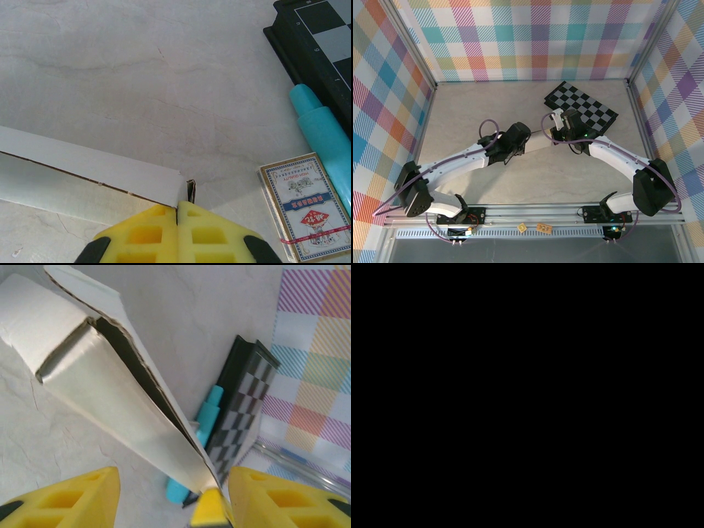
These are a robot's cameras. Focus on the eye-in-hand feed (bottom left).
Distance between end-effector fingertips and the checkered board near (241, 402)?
37.0 cm
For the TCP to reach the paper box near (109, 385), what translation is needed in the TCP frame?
left 2.5 cm / up 4.0 cm / forward 0.8 cm
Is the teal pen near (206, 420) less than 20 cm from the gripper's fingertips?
nope
